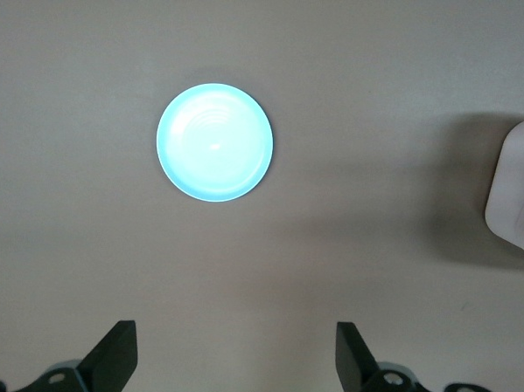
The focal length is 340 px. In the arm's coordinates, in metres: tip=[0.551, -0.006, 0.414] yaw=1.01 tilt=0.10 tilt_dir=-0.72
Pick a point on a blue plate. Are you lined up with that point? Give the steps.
Blue plate: pixel (214, 133)
Where the gripper would land: (255, 203)
Offset right in the picture ≈ -0.064 m
Offset up in the picture ≈ 0.118 m
Picture right, in the arm's axes = (cos(yaw), sin(yaw)) = (cos(1.01), sin(1.01)) = (0.532, 0.847)
Picture up, in the arm's axes = (-sin(yaw), cos(yaw)) = (-0.847, 0.532)
Move = offset right * picture right + offset up * picture up = -0.064 * (0.532, 0.847) + 0.118 * (-0.847, 0.532) = (-0.134, 0.009) m
New position = tip + move = (0.551, -0.006) + (-0.134, 0.009) = (0.417, 0.003) m
Distance to move = sqrt((-0.134)^2 + 0.009^2) = 0.134 m
Lined up (within 0.02 m)? 0.134 >= 0.02, so no
